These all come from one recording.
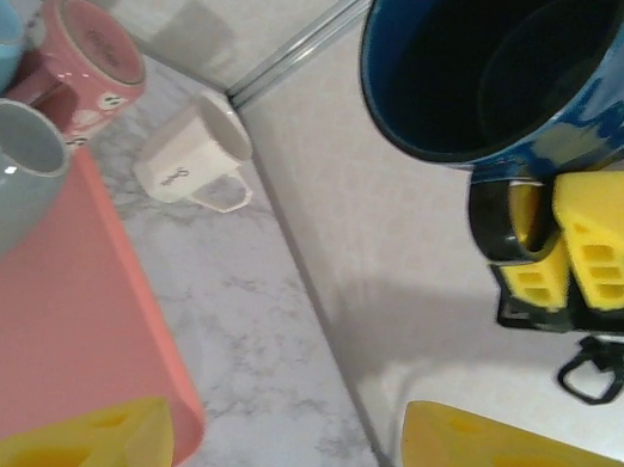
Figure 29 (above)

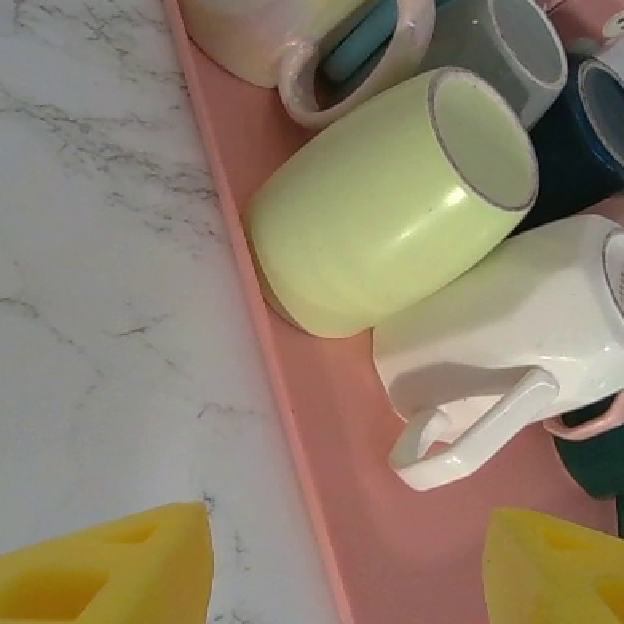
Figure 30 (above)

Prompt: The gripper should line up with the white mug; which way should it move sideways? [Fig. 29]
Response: left

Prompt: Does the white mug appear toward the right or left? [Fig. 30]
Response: right

